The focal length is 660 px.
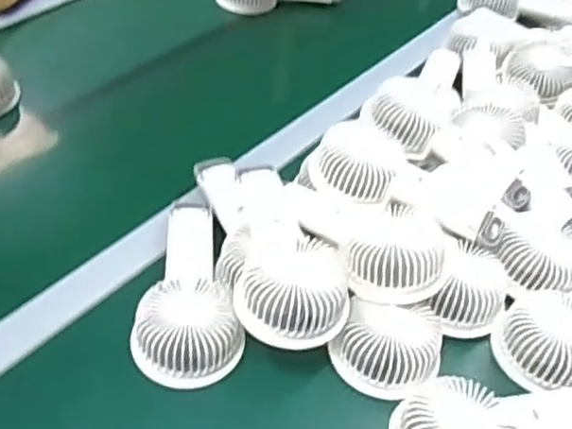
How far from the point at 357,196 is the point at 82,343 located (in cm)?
26.6

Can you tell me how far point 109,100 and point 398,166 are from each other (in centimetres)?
38.5

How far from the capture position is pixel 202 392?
49.5 cm

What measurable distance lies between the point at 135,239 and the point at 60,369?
0.151m

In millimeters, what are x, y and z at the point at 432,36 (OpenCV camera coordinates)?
(195, -238, 887)

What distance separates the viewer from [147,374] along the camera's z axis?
497 mm

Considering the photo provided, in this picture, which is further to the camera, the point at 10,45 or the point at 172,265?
the point at 10,45

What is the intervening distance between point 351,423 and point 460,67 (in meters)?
0.509

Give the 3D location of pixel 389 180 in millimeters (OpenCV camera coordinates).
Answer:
(92, -30, 595)

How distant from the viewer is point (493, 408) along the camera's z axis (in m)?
0.484

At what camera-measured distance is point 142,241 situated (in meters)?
0.602

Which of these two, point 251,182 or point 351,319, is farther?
point 251,182

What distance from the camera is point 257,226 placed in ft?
1.775

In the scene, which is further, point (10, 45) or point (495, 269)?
point (10, 45)

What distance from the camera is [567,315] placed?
0.553 metres

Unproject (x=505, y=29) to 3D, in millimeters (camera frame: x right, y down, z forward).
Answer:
(285, -240, 870)

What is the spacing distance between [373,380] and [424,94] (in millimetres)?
314

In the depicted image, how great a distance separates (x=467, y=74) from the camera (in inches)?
32.49

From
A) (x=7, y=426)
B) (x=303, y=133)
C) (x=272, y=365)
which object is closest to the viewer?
(x=7, y=426)

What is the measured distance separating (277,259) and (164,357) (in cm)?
11.5

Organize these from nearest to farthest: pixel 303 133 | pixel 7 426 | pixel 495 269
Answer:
1. pixel 7 426
2. pixel 495 269
3. pixel 303 133

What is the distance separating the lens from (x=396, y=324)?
0.524 metres

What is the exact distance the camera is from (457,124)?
68.2 centimetres
